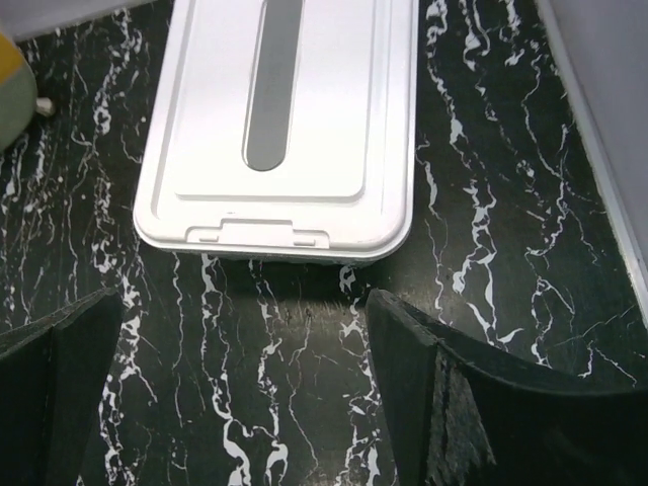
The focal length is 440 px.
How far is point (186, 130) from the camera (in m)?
0.359
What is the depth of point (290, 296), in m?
0.459
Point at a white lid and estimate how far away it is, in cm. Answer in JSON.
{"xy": [324, 207], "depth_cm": 31.6}
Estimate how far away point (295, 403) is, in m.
0.429
